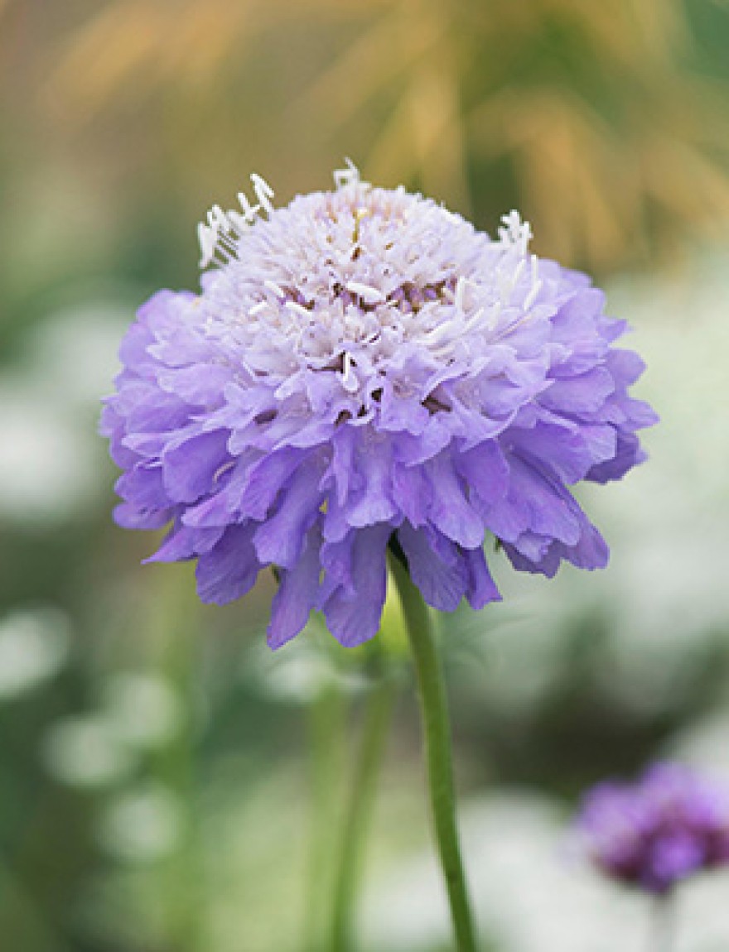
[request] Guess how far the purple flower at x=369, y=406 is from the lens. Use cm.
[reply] ~21.4 cm
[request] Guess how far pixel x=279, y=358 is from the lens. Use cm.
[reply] ~22.1 cm
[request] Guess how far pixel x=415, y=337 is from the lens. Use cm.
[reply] ~22.0 cm
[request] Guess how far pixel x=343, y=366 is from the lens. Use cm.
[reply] ~22.1 cm
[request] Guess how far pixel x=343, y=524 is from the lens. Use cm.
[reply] ~20.8 cm
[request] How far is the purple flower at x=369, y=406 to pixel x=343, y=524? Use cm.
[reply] ~1.4 cm
